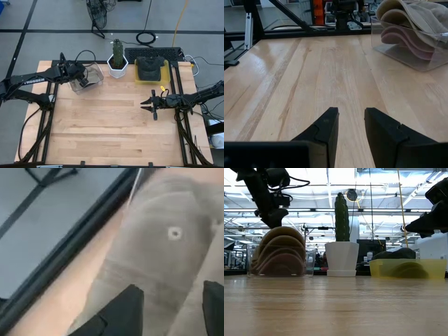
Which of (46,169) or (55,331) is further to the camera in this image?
(46,169)

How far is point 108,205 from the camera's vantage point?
32.3 cm

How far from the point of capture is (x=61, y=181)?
155.1cm

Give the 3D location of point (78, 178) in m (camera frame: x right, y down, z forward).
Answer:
(-0.187, -0.421, 1.505)

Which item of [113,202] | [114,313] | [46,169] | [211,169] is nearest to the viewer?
[114,313]

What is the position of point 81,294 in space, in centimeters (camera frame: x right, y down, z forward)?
(-3.6, 5.0, 31.8)

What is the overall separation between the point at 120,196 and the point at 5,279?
1.360 meters

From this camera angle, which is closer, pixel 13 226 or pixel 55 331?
pixel 55 331

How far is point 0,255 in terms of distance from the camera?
1.594 m

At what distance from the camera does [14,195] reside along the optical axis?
5.552 ft

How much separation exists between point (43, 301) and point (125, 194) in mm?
168

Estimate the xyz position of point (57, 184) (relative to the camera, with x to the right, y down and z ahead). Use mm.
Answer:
(-318, -400, 1563)

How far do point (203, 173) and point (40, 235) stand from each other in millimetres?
1313

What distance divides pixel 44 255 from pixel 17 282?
0.210m

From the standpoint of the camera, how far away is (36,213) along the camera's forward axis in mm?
1567

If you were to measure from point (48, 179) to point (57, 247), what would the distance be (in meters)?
1.378

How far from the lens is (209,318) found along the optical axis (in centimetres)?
9.3

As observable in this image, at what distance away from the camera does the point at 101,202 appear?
0.329 meters

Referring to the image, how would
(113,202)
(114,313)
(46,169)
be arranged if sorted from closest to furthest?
(114,313) → (113,202) → (46,169)

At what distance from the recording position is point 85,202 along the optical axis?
4.691 feet

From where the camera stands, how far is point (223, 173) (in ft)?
0.910

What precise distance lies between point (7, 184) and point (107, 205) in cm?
162.2

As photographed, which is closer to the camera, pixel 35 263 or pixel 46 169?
pixel 35 263
